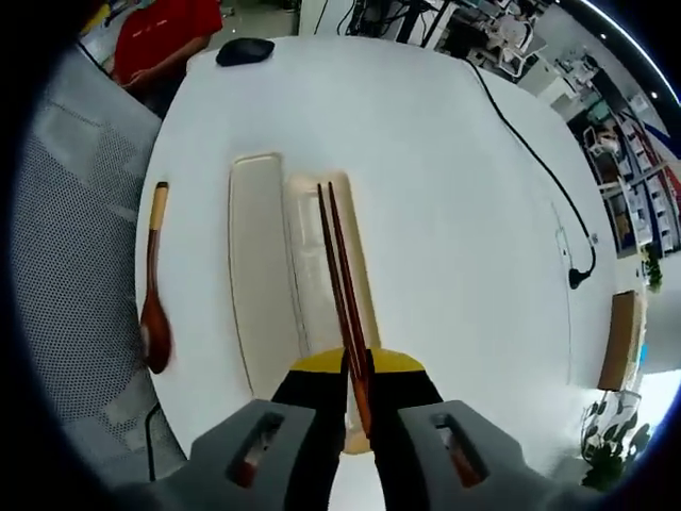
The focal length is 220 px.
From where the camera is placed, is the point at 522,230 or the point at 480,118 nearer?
the point at 522,230

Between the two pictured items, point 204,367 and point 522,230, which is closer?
point 204,367

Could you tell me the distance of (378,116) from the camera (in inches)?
9.44

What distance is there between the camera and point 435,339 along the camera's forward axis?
0.189 metres

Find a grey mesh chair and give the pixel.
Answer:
[64,277]

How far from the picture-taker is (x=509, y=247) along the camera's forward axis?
23.2cm

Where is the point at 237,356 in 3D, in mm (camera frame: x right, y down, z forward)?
(-94, 88, 155)

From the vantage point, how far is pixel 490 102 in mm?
318

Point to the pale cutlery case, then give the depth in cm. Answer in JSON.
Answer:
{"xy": [261, 309], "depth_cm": 16.8}

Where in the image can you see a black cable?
[549,171]

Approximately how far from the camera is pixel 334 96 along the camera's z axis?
238mm

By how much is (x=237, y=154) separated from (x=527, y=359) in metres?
0.424

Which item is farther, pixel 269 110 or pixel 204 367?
pixel 269 110

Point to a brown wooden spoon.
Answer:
(154, 293)

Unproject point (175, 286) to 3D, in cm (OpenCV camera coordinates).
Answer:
(-16.0, 3.4, 15.6)

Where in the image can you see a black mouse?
(245, 51)

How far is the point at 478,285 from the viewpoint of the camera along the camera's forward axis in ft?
0.689

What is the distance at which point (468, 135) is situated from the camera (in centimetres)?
26.6

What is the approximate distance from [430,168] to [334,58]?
0.812 feet

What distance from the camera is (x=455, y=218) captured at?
8.80 inches

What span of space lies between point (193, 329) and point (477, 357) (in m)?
0.276

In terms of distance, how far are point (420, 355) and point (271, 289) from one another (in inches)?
5.63
